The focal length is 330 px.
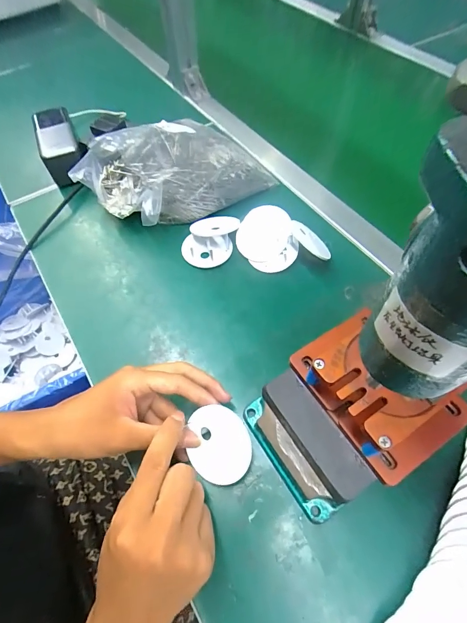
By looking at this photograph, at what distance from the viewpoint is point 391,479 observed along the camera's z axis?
0.222m

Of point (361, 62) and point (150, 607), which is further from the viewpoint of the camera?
point (361, 62)

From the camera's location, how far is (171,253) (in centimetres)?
41.5

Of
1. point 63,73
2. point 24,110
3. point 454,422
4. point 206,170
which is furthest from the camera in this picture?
point 24,110

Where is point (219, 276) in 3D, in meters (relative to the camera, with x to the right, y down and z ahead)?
(-0.017, -0.042, 0.400)

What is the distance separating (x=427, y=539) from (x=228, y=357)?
0.223m

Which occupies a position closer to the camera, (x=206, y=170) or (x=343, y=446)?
(x=343, y=446)

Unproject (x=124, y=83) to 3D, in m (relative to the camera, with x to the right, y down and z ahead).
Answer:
(-0.230, -0.480, 0.697)

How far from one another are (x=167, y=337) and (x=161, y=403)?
8.6 cm

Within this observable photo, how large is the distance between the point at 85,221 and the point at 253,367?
311mm

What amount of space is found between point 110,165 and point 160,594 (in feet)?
1.549

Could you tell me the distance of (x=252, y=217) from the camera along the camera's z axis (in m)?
0.412

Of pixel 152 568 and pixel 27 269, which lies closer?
pixel 152 568

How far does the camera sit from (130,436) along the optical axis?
0.262m

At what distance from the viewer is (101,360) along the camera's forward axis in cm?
35.4

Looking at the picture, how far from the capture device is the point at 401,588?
23.7 cm

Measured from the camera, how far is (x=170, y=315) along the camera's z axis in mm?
379

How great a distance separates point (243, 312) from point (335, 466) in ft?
0.630

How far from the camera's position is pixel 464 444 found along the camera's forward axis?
0.284m

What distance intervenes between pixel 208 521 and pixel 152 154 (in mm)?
448

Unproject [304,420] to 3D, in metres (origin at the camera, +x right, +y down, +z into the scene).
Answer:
(0.056, 0.085, 0.257)

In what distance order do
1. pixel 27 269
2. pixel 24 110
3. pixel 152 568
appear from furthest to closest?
1. pixel 24 110
2. pixel 27 269
3. pixel 152 568

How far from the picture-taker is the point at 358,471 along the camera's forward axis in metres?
0.232
